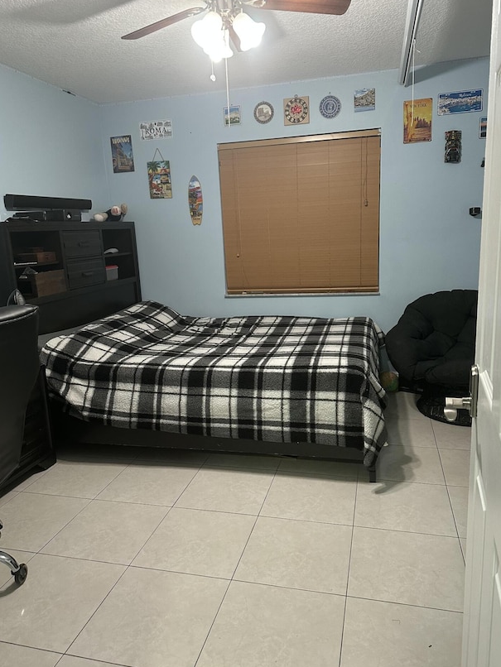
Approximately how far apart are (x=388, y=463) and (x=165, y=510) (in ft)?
4.24

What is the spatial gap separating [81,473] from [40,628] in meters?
1.16

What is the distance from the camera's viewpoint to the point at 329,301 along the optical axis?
4184 mm

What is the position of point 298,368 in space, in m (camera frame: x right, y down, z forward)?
(0.27, 0.20, 2.72)

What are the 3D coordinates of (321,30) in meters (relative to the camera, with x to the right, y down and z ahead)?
(0.43, -1.81, 2.85)

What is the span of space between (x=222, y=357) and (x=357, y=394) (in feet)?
2.97

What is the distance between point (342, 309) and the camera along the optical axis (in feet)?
13.7

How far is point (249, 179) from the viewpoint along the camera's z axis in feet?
13.5

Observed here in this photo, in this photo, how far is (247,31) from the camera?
215 centimetres

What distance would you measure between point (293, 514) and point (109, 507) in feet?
3.09

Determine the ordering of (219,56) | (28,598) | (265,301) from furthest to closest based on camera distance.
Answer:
1. (265,301)
2. (219,56)
3. (28,598)

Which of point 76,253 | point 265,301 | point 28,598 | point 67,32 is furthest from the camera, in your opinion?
point 265,301

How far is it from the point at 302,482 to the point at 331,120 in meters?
2.83

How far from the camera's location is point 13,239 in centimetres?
332

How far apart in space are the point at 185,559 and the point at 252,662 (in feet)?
1.88

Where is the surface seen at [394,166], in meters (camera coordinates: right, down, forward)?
(1.15, -1.34, 3.82)

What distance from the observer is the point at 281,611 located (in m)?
1.75

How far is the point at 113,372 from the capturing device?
9.50 feet

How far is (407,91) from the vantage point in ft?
12.1

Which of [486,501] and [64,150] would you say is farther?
[64,150]

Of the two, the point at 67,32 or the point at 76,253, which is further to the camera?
the point at 76,253

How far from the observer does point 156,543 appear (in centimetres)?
217

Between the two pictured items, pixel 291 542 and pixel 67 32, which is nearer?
pixel 291 542
